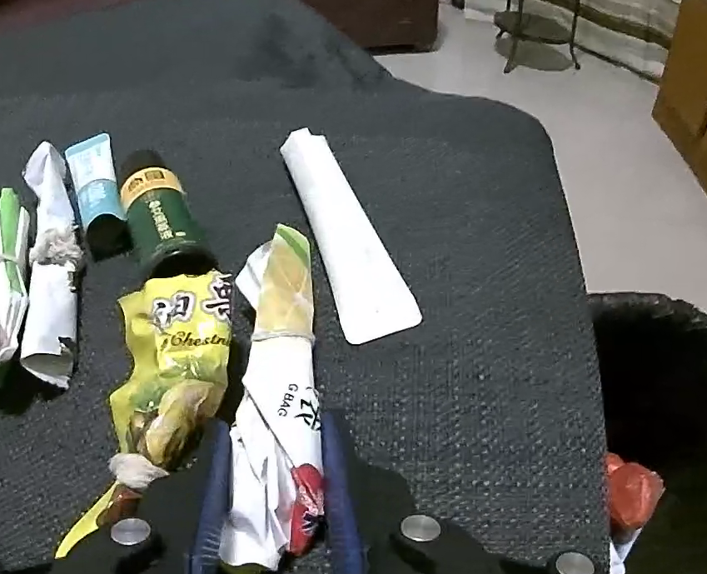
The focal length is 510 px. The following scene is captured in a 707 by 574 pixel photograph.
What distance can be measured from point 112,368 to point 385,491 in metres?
0.09

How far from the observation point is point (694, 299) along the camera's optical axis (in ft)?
2.96

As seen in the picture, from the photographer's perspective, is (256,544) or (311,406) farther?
(311,406)

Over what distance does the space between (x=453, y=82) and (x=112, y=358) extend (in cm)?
149.5

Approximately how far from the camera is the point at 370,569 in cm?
7.0

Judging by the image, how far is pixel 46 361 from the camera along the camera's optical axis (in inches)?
4.95

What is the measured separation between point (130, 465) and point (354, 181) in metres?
0.13

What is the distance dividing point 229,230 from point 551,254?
110mm

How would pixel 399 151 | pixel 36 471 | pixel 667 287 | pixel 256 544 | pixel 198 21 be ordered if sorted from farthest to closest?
pixel 667 287, pixel 198 21, pixel 399 151, pixel 36 471, pixel 256 544

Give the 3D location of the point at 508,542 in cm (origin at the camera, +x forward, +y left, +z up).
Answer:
(10.4, -3.8, -5.8)

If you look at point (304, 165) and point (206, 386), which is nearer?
point (206, 386)

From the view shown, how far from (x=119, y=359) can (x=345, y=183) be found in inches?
3.79

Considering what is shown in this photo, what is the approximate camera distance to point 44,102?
0.25 m

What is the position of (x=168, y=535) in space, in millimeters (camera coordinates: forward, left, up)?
(72, 29, -41)

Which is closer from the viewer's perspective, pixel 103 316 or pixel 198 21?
pixel 103 316

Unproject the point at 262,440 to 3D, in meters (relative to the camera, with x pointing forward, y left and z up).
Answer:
(0.104, 0.019, -0.033)

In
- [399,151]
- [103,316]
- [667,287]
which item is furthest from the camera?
[667,287]

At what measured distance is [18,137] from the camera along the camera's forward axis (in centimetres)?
22.2

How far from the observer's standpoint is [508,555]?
0.334 ft

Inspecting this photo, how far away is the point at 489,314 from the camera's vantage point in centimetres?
14.7

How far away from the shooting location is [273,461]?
0.10 metres

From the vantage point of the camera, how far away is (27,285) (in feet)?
0.45

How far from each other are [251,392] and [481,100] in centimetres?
19.3
